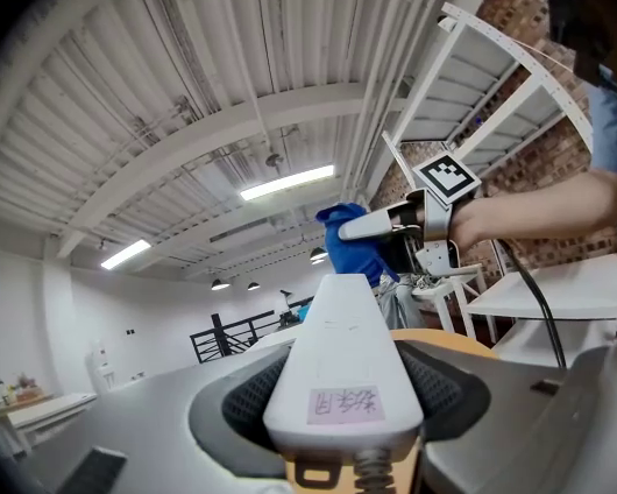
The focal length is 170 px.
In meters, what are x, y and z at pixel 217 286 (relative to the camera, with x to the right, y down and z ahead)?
(-2.143, 0.876, 3.876)

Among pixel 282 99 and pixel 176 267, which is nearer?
pixel 282 99

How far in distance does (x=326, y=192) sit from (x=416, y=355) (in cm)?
320.4

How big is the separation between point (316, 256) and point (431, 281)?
9.430 ft

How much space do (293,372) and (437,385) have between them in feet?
0.220

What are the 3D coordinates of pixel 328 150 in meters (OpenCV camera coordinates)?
(0.272, -1.435, 2.445)

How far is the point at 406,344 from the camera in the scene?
0.263 feet

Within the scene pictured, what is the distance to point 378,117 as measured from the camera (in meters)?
1.595

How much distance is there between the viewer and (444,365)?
0.053 meters

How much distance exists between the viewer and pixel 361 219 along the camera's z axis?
0.677ft

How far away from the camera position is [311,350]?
3.53 inches

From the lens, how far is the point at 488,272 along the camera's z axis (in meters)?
1.069

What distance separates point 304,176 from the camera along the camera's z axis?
2034 mm

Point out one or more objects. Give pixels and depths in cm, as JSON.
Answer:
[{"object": "white power strip", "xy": [342, 355], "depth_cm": 8.2}, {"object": "blue cloth", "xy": [349, 256], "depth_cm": 21.4}]

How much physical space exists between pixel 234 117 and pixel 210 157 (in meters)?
0.747

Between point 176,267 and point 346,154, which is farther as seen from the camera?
point 176,267

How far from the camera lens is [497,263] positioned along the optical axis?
0.961 m

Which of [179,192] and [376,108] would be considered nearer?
[376,108]
